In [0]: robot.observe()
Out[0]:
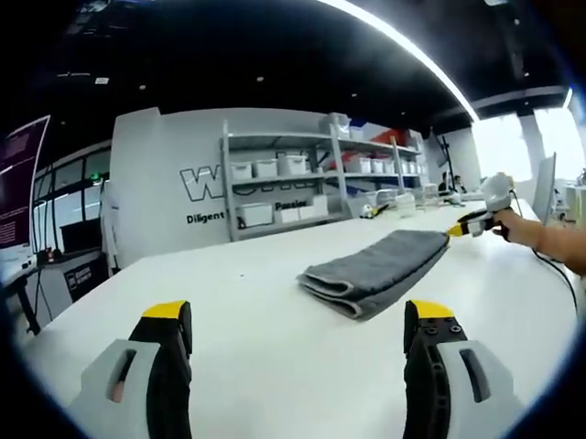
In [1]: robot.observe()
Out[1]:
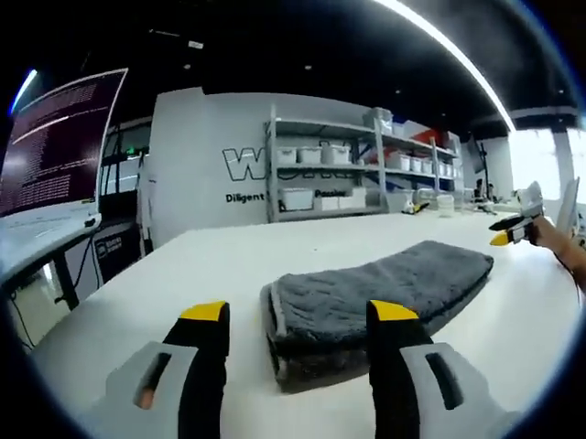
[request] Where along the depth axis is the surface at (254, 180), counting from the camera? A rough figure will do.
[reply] 2.6 meters.
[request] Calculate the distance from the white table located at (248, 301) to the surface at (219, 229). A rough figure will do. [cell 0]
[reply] 2.4 meters.
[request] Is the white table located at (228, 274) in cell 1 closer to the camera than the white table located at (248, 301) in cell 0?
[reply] No.
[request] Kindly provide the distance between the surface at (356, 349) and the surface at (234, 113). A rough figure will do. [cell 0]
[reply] 3.2 meters.
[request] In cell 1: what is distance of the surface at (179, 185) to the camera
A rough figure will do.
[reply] 2.2 meters.
